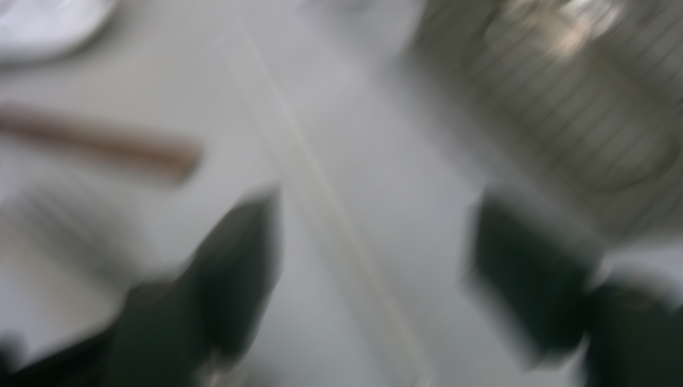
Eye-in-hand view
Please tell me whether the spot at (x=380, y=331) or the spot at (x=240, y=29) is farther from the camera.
spot at (x=240, y=29)

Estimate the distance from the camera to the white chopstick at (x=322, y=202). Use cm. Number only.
17.0

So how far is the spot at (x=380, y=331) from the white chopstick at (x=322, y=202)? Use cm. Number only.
6.5

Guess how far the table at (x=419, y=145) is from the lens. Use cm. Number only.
18.0

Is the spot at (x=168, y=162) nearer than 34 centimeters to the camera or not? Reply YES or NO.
YES

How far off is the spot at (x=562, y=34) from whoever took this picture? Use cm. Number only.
11.7

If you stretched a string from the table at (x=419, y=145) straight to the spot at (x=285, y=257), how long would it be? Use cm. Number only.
8.7

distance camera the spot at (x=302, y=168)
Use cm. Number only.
17.4

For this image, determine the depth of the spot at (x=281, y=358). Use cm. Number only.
15.3

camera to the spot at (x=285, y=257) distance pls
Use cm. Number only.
16.3

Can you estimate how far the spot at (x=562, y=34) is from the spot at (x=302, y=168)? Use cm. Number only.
11.7

